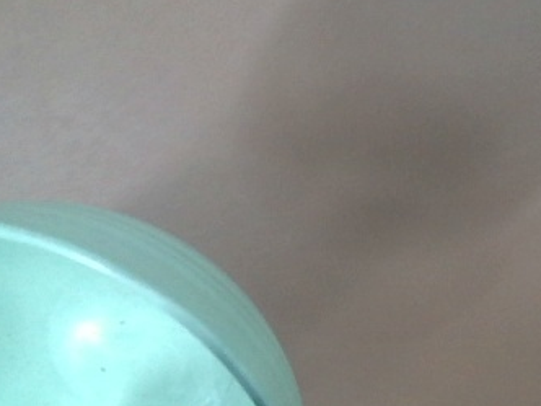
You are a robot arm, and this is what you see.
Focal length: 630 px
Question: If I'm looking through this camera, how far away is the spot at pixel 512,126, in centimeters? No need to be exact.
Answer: Estimated at 28 centimeters.

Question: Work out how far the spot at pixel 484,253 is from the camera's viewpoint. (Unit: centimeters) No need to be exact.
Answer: Maybe 30 centimeters.

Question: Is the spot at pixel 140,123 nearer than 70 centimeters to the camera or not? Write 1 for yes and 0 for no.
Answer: 1

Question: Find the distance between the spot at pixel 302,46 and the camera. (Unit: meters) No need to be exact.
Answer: It's 0.28 meters away.

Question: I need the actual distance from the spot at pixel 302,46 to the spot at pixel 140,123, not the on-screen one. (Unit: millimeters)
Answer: Straight line: 84 millimeters.

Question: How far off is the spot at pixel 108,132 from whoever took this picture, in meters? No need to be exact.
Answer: About 0.31 meters.

